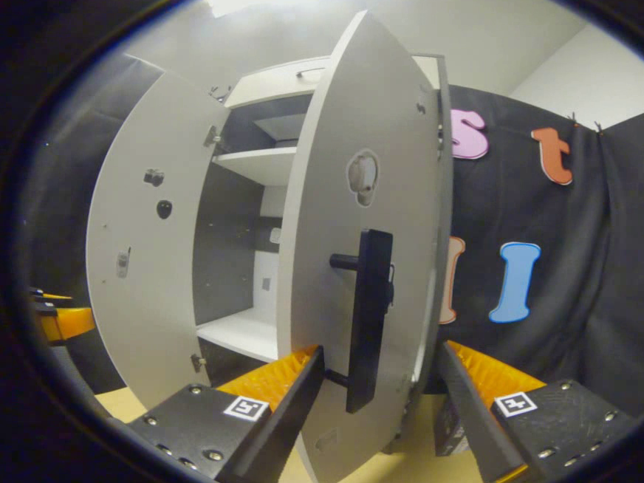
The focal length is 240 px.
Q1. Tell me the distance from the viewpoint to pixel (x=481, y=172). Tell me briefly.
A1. 59.7 cm from the camera.

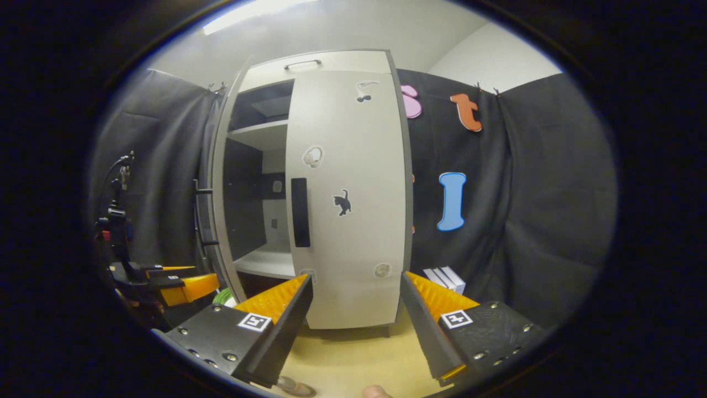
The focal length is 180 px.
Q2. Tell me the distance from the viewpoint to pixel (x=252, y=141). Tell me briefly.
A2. 49.0 cm from the camera.

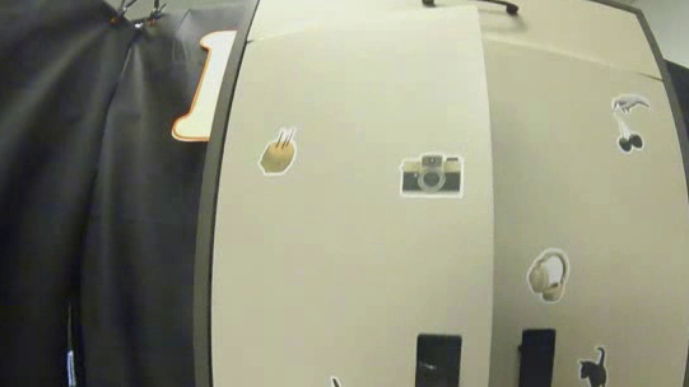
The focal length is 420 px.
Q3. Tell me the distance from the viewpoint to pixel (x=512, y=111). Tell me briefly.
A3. 34.5 cm from the camera.

